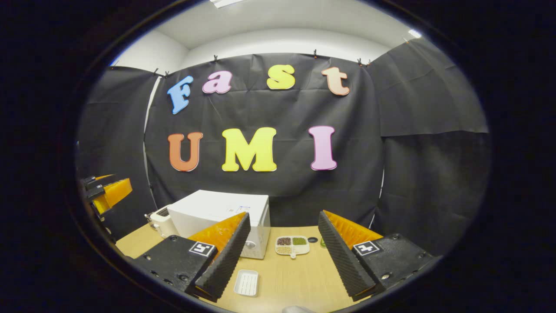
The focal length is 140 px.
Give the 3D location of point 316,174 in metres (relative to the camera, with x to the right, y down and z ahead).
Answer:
(0.224, 0.096, 0.817)

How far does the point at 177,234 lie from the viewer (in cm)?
40.7

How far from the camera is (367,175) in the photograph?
2.624 feet

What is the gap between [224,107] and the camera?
0.813m

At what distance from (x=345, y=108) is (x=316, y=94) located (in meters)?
0.225

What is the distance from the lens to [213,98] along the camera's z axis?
0.793 meters

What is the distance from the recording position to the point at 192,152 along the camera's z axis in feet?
2.606

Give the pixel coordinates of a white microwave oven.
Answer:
[221, 217]

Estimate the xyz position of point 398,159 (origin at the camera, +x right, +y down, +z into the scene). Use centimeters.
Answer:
(74.5, -0.2, 64.0)

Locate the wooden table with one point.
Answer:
(286, 278)

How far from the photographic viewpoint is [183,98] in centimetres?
74.5

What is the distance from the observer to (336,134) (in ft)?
2.660

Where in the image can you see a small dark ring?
[312, 239]

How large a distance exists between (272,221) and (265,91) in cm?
96.8

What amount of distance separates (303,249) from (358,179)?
0.597m

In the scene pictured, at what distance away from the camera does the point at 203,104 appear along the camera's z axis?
2.579 feet

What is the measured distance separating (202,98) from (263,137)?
1.814ft

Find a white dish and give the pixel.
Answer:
(246, 282)
